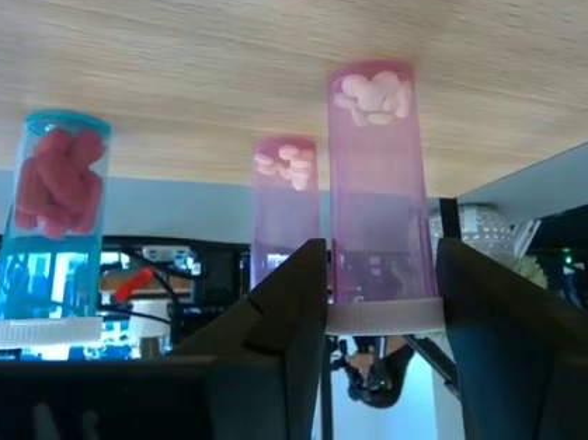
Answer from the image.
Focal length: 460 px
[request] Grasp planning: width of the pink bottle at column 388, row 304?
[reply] 0.9 in
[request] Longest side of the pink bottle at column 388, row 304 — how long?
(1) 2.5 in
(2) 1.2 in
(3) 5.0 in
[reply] (1)
